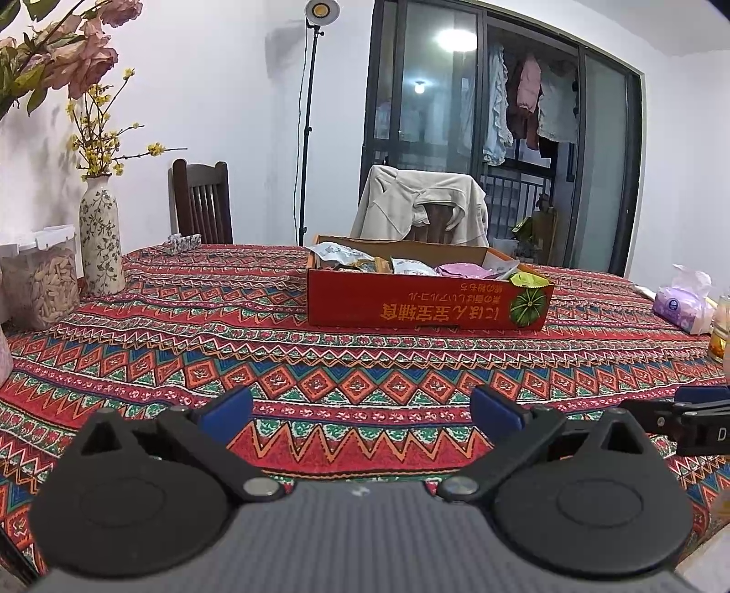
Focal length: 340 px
Estimate the camera's range to the surface at (124,267).
Answer: ~0.565 meters
What is the depth value of the surface at (544,235)?
Answer: ~3.719 meters
Looking at this photo, what's the depth of the surface at (436,420)?
Answer: ~0.260 meters
By what amount is the surface at (297,67) deeper than the surface at (436,337)?
Answer: ~1.238 meters
From where this photo was taken, how far away is the surface at (439,265)?
Answer: ~0.613 meters
Find the distance between the surface at (318,29) and the camera.
Answer: ~1.453 meters
Judging from the image, how far is the surface at (297,67) from the surface at (544,235)?
Answer: ~3.389 meters
distance from the surface at (318,29) to the surface at (436,420)?
Answer: ~2.054 meters
